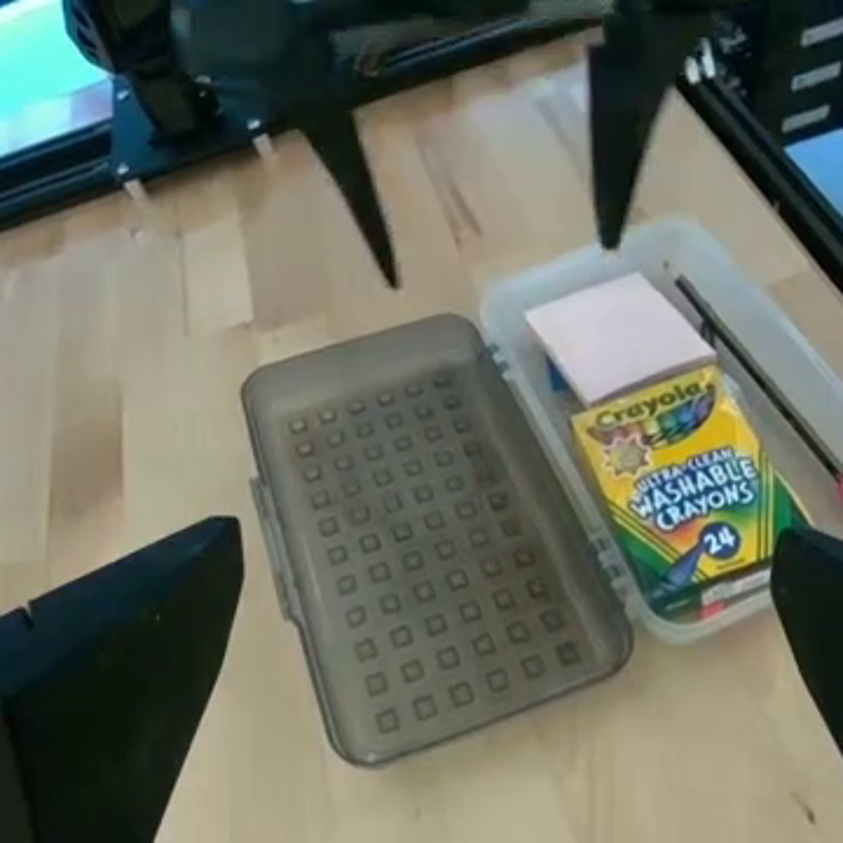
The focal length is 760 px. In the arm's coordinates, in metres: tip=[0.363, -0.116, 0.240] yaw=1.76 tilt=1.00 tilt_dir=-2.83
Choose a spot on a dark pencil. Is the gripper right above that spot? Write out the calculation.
Dark pencil: pixel (766, 401)
Spot straight below the gripper: (581, 833)
Error right in the picture ≈ 0.117 m
Error up in the picture ≈ 0.196 m
Picture right, in the arm's axes = (cos(yaw), sin(yaw)) = (cos(1.76), sin(1.76)) = (-0.188, 0.982)
Picture up, in the arm's axes = (-sin(yaw), cos(yaw)) = (-0.982, -0.188)
Move = error right × picture right + error up × picture up = 0.117 × (-0.188, 0.982) + 0.196 × (-0.982, -0.188) = (-0.214, 0.078) m
Target = tip + move = (0.363, -0.116) + (-0.214, 0.078) = (0.149, -0.038) m
Distance to move = √((-0.214)² + 0.078²) = 0.228 m
Lined up (within 0.02 m)? 0.228 ≥ 0.02, so no
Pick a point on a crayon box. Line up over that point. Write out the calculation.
Crayon box: pixel (680, 478)
Spot straight below the gripper: (581, 833)
Error right in the picture ≈ 0.058 m
Error up in the picture ≈ 0.126 m
Picture right, in the arm's axes = (cos(yaw), sin(yaw)) = (cos(1.76), sin(1.76)) = (-0.188, 0.982)
Picture up, in the arm's axes = (-sin(yaw), cos(yaw)) = (-0.982, -0.188)
Move = error right × picture right + error up × picture up = 0.058 × (-0.188, 0.982) + 0.126 × (-0.982, -0.188) = (-0.135, 0.033) m
Target = tip + move = (0.363, -0.116) + (-0.135, 0.033) = (0.228, -0.083) m
Distance to move = √((-0.135)² + 0.033²) = 0.139 m
Lined up to begin with (within 0.02 m)? 0.139 ≥ 0.02, so no
